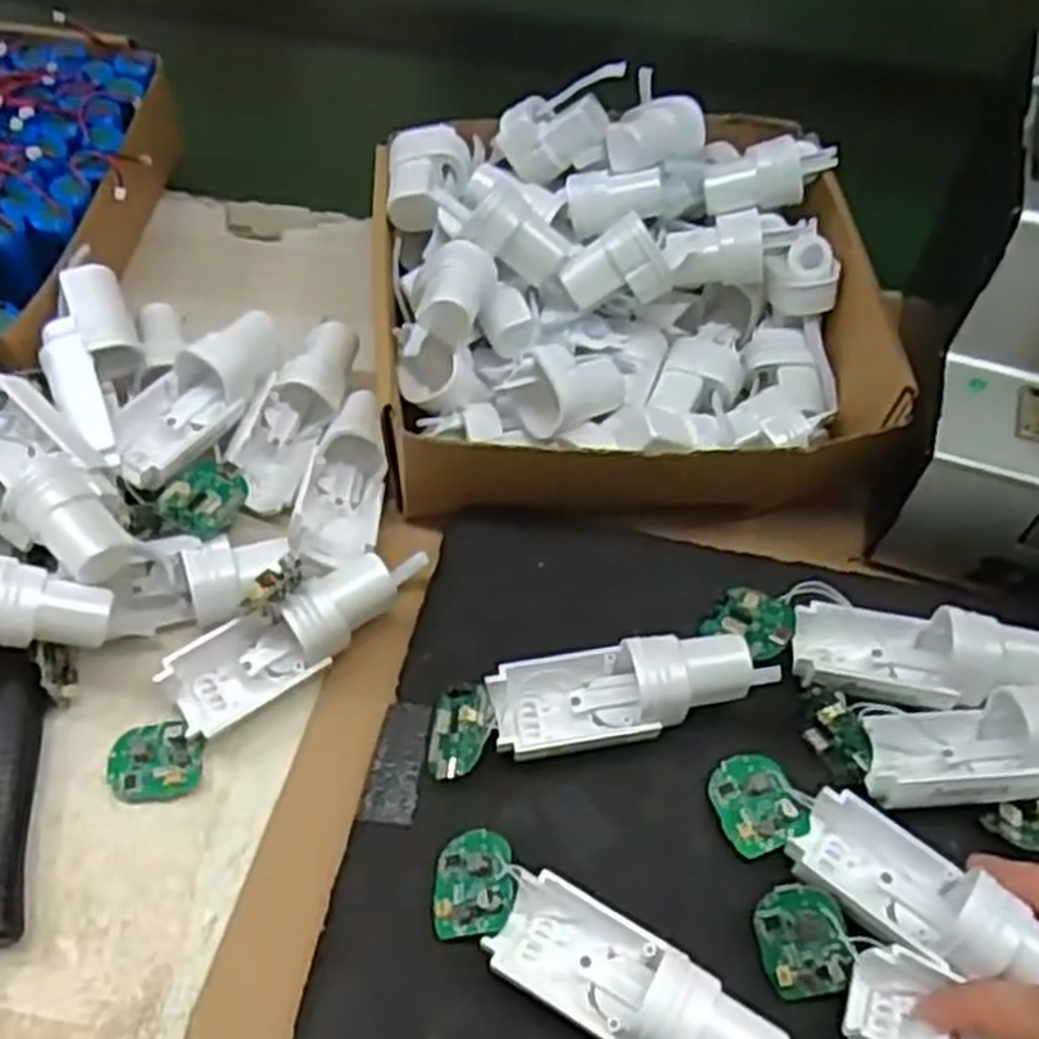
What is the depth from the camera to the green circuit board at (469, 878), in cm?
33.4
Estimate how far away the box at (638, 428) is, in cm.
44.3
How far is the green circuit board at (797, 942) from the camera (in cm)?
32.1
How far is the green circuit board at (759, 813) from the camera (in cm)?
35.2
